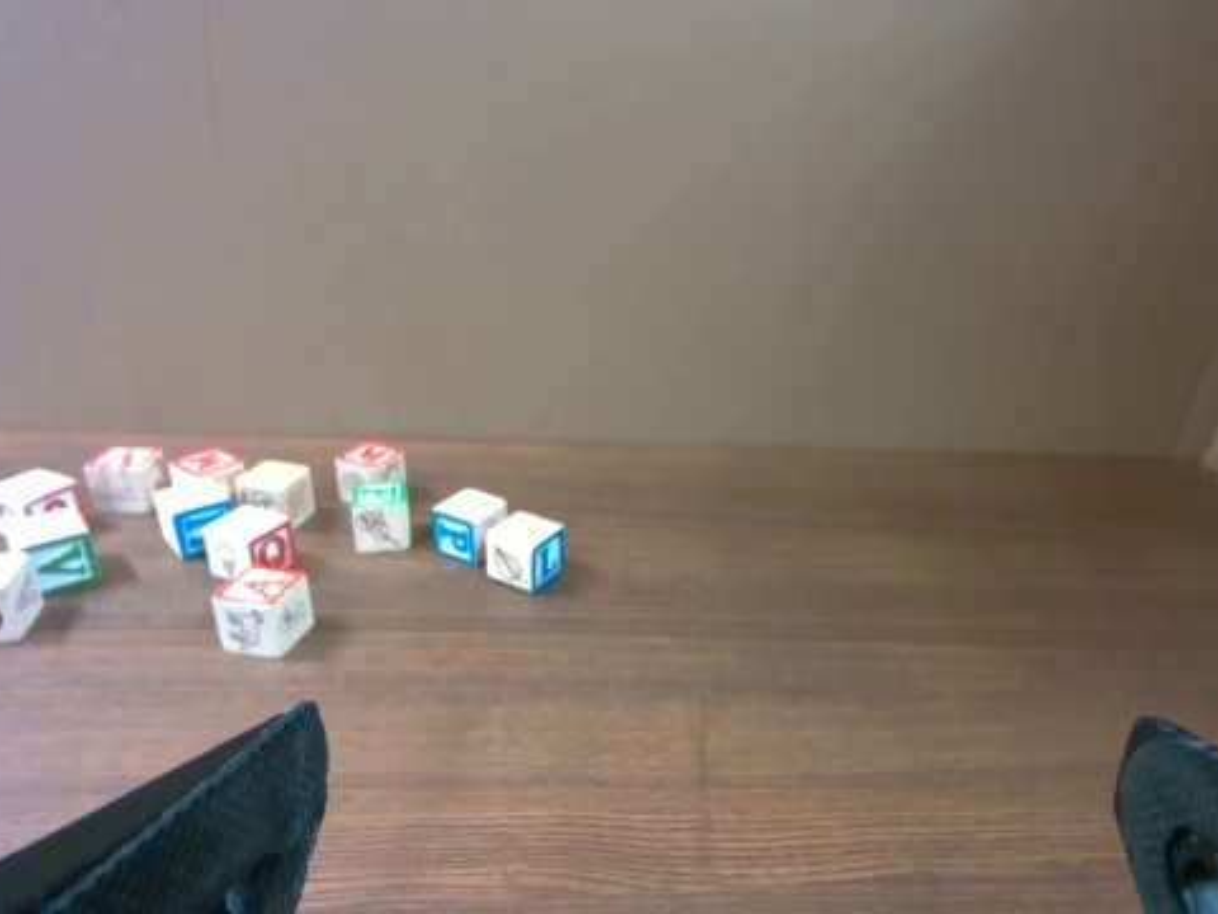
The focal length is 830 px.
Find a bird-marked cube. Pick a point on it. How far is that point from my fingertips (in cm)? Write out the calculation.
Where the fingertips would meet: at (720, 757), depth ≈ 9.5 cm
Bird-marked cube: at (260, 600), depth ≈ 37.6 cm
Forward = object depth − fingertip depth = 37.6 − 9.5 = 28.1 cm
Right of the fingertips ≈ -21.2 cm
Down from the fingertips ≈ 3.2 cm
Straight-line distance = √(forward² + right² + down²) = √(28.1² + (-21.2)² + 3.2²) = 35.3 cm
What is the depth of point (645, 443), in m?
0.640
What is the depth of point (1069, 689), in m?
0.413
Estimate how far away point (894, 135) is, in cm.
56.4
